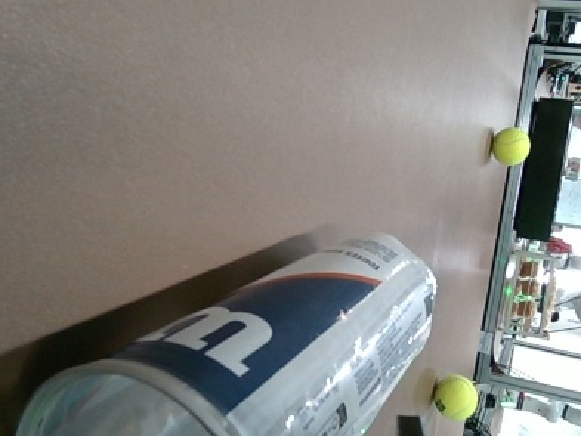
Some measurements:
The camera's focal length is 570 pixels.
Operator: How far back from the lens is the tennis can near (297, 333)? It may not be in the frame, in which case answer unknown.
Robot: 17.7 centimeters
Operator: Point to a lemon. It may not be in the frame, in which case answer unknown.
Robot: unknown
